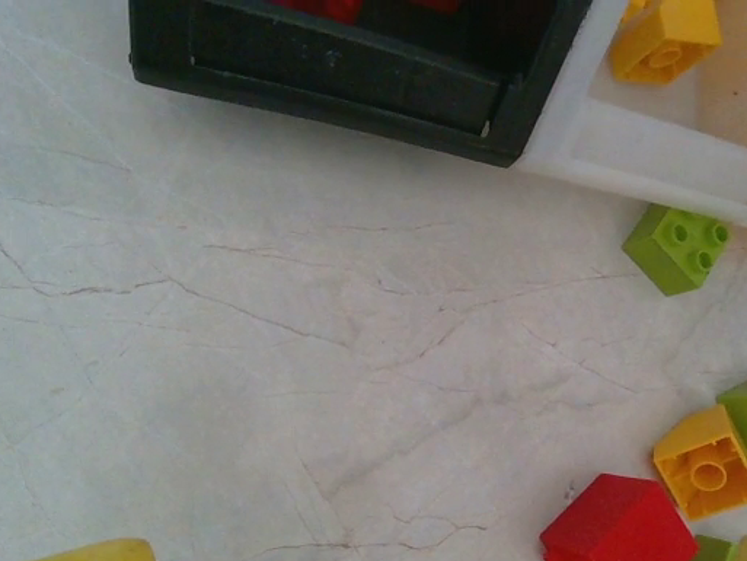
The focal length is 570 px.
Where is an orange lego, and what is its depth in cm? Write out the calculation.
Location: (701, 459)
Edges: (682, 421), (726, 509)
Apparent size = √((726 − 682)² + (509 − 421)²) = 98 px
Actual size ≈ 3.9 cm
Distance = focal length × actual size / apparent size = 570 × 3.9 / 98 = 22.7 cm
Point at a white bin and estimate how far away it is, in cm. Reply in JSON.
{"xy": [688, 134], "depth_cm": 20.7}
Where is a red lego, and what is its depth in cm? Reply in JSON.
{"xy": [619, 545], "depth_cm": 19.4}
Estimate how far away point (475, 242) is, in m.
0.221
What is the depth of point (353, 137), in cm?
20.7
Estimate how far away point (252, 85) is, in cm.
16.3
